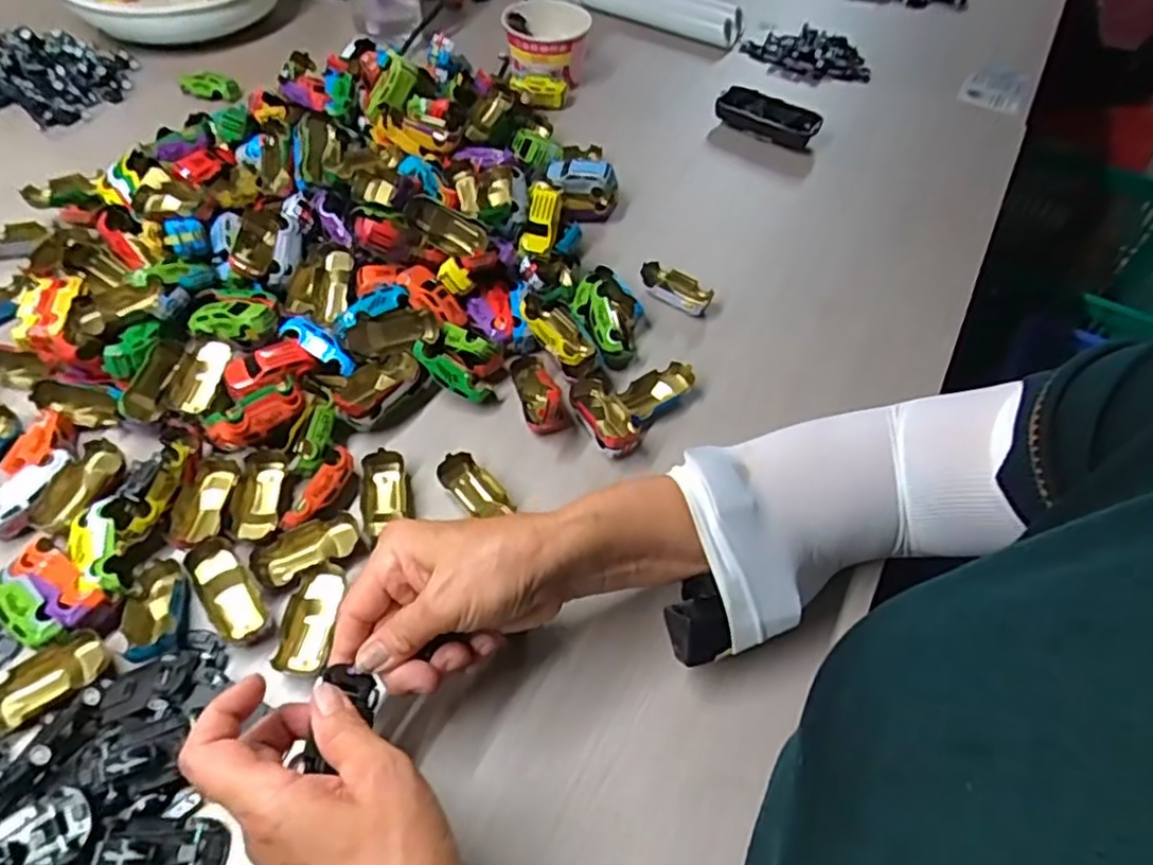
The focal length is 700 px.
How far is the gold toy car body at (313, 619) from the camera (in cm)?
40.7
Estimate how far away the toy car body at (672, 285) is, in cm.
60.0
